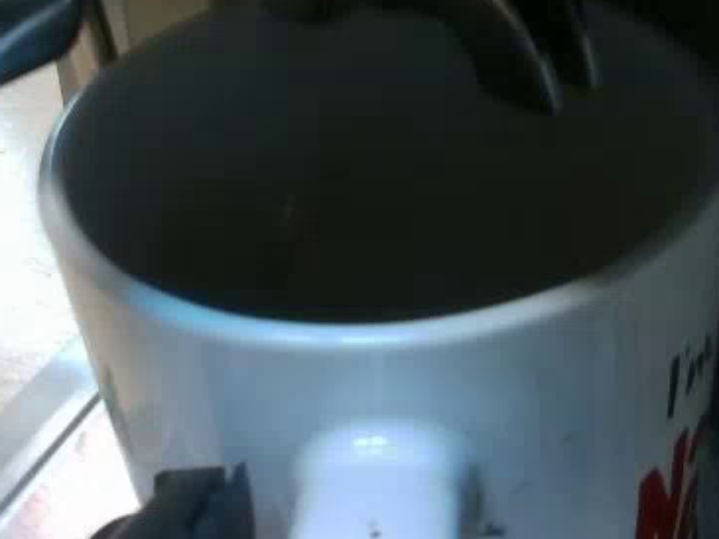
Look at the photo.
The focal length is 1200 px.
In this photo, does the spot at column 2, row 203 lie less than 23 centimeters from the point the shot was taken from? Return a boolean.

false

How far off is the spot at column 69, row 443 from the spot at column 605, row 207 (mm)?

It's about 146 millimeters.

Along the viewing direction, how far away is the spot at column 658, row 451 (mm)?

I'd estimate 142 millimeters.

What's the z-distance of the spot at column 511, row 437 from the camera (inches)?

Depth: 4.9 inches.

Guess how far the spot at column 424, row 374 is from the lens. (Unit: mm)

120 millimeters or so.

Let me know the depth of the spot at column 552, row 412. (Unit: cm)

The spot at column 552, row 412 sits about 12.6 centimeters away.

